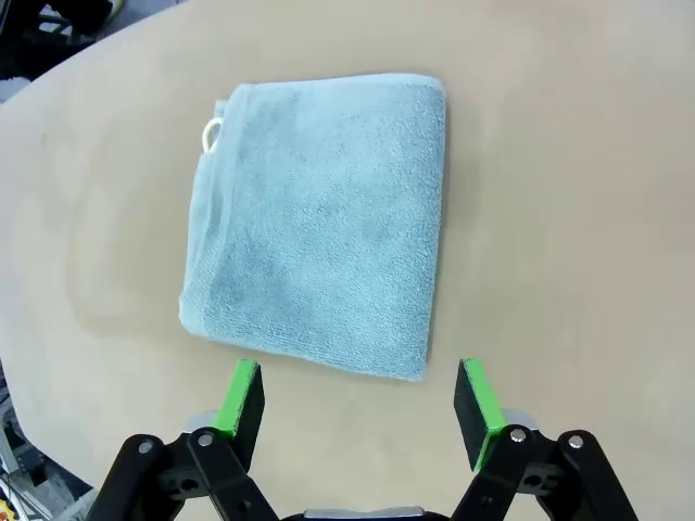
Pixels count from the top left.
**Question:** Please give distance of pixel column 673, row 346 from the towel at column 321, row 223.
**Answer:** 26.8 cm

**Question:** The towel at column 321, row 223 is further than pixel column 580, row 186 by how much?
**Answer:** 5.3 cm

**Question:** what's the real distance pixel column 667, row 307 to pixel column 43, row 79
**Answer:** 69.3 cm

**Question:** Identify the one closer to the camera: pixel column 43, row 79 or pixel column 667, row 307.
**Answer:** pixel column 667, row 307

